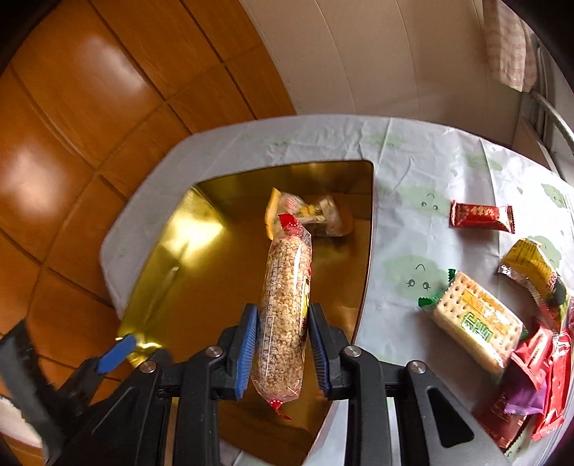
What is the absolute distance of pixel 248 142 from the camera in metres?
0.433

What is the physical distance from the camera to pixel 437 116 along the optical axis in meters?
0.803

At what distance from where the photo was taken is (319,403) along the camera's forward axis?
0.494ft

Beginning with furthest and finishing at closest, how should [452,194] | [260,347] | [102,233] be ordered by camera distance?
[102,233] → [452,194] → [260,347]

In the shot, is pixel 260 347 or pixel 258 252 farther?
pixel 258 252

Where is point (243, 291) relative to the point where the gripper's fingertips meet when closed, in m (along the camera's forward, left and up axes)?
(0.112, 0.044, -0.010)

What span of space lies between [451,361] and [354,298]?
10.9 cm

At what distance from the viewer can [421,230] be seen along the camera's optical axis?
0.193 m

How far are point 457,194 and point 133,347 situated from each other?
40.2cm

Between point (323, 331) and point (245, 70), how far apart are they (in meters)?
1.276

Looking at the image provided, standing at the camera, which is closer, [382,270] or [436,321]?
[436,321]

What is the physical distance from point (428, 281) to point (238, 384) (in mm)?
181

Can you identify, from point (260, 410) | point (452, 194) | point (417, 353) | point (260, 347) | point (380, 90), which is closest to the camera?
point (260, 347)

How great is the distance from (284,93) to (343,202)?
1327 millimetres

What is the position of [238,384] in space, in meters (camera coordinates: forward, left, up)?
(0.065, 0.015, -0.046)

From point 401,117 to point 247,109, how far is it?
0.867 metres

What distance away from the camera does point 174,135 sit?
0.736 metres

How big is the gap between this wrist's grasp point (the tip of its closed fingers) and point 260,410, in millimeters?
118

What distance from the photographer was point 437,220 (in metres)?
0.190

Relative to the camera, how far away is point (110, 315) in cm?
65.6

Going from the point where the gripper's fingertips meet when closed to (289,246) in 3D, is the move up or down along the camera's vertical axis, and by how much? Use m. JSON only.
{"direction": "up", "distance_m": 0.039}

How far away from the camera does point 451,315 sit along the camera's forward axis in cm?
12.9

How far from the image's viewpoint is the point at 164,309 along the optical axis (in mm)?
279

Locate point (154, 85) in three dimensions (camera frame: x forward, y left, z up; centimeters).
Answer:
(56.9, 49.6, 64.4)

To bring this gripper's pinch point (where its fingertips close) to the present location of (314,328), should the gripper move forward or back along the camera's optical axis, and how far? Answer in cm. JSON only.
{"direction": "back", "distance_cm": 3.4}

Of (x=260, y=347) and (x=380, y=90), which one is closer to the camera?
(x=260, y=347)

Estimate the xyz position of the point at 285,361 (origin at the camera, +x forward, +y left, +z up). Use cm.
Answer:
(9.1, -0.2, -5.0)
